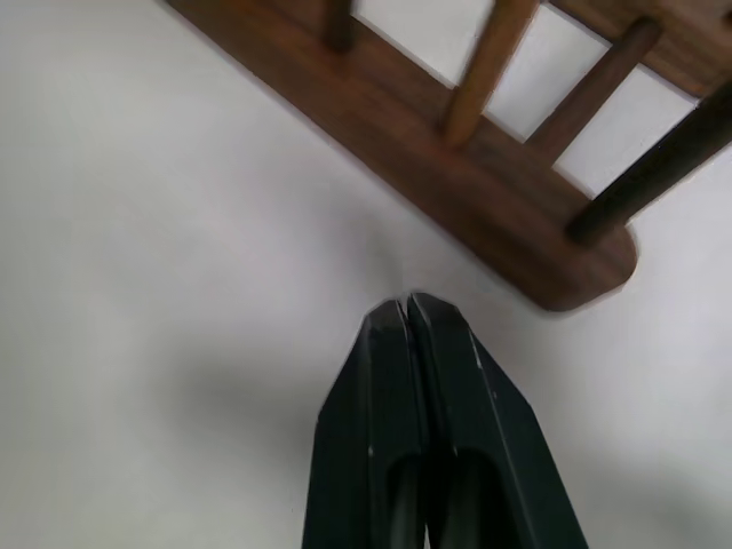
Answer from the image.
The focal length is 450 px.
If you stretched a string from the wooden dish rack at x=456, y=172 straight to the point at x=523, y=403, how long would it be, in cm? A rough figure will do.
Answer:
approx. 7 cm
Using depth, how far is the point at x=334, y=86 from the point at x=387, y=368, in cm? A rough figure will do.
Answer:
approx. 9 cm
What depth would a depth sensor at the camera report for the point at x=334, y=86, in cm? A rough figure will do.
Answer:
approx. 13 cm
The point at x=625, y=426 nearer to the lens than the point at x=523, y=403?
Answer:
no
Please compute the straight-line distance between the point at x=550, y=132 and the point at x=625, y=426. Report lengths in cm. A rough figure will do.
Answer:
approx. 9 cm
